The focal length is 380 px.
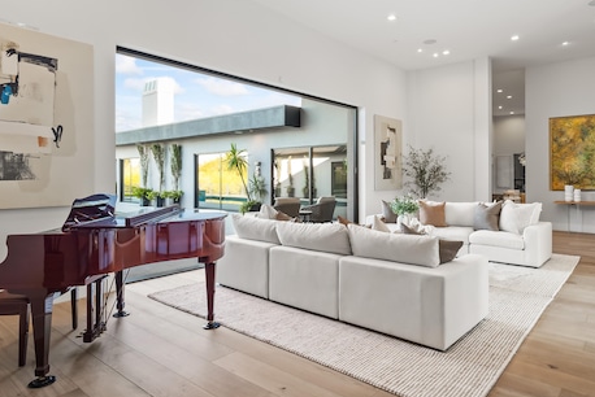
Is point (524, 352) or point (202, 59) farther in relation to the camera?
point (202, 59)

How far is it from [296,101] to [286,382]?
8.76 metres

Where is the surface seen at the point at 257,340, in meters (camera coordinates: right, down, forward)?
(-0.28, 1.07, 2.99)

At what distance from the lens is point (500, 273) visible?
466cm

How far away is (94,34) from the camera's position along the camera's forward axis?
4.07 meters

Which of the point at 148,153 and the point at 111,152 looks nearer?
the point at 111,152

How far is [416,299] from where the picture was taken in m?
2.70

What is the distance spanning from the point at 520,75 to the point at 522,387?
373 inches

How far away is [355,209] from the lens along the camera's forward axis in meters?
8.09

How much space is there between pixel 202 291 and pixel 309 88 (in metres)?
3.86

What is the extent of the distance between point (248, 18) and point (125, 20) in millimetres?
1806

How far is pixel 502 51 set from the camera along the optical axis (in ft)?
24.0

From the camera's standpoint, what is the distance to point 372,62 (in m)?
7.93

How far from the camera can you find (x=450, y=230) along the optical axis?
562 centimetres

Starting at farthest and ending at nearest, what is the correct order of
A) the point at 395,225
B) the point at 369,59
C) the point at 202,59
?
the point at 369,59 → the point at 395,225 → the point at 202,59

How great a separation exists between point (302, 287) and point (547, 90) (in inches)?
317

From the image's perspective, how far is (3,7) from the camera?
3.57 meters

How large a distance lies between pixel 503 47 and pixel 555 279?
4.89m

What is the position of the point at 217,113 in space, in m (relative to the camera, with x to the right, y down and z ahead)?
(-2.20, -2.40, 10.98)

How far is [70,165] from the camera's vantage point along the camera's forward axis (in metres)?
3.98

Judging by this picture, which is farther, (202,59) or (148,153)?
(148,153)

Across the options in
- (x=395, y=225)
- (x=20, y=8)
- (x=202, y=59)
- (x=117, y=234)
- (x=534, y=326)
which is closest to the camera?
(x=117, y=234)

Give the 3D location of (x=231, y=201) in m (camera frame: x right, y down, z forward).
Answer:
(-1.93, 0.08, 11.86)
